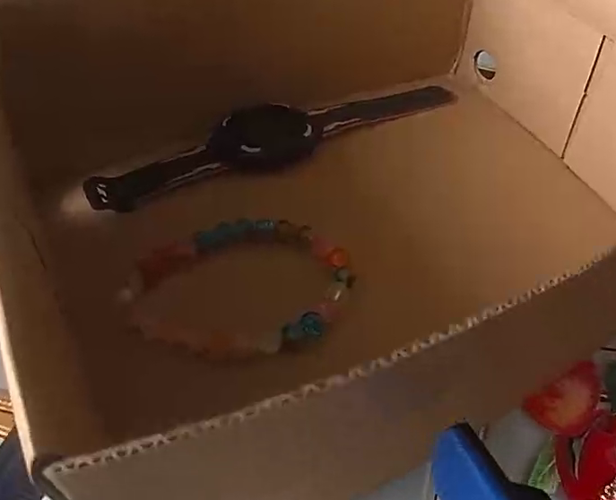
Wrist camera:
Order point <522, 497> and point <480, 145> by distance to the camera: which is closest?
point <522, 497>
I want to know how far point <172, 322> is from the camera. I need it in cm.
21.9 cm
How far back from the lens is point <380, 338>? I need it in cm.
22.3 cm
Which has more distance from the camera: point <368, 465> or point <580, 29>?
point <580, 29>
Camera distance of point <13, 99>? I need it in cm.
22.8 cm
